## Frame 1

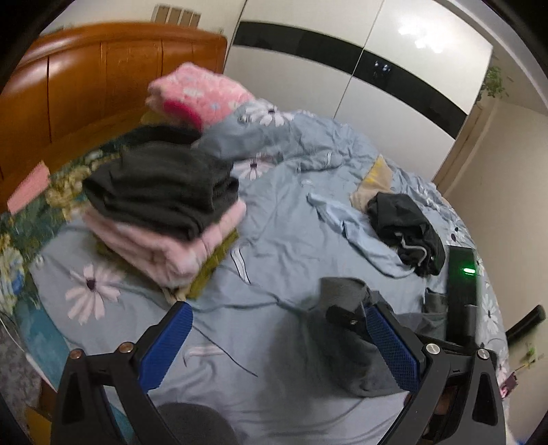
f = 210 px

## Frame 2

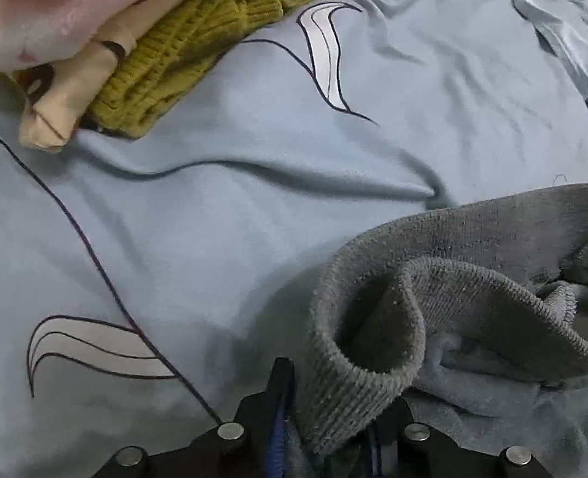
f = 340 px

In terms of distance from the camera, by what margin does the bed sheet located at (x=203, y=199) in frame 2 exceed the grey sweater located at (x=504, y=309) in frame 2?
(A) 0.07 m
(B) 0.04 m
B
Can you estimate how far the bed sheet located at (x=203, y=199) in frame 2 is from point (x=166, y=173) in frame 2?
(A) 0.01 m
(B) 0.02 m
B
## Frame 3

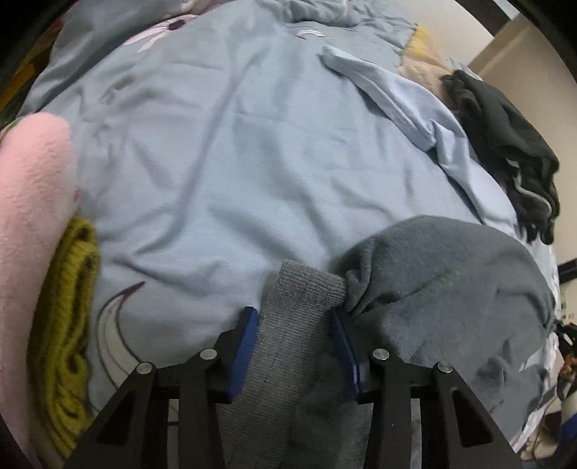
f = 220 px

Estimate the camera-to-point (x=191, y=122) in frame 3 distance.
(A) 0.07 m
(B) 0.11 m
B
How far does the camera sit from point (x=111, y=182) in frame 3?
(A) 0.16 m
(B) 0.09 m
B
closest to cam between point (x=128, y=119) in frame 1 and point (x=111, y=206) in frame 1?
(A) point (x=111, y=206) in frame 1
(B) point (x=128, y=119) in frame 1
A
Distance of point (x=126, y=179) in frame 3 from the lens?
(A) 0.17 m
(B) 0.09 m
B
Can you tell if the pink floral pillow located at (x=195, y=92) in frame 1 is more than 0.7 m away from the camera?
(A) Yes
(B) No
B
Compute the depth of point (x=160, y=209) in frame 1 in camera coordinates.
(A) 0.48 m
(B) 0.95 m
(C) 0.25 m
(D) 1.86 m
C
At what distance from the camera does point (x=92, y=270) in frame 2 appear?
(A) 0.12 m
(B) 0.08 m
A
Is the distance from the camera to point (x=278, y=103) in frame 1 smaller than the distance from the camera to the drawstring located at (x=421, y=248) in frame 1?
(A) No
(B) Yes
A
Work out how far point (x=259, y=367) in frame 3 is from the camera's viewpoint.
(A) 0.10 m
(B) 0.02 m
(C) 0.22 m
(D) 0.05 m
A
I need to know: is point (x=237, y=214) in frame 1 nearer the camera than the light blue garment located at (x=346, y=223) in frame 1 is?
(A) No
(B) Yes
B
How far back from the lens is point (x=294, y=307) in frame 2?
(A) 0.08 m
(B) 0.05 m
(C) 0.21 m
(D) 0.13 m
D
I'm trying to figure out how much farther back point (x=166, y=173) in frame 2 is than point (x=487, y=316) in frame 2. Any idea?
0.04 m
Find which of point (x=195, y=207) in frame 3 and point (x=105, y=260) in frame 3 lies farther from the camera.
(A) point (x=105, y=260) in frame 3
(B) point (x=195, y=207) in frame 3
B
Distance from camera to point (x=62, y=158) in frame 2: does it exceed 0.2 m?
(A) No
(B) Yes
A
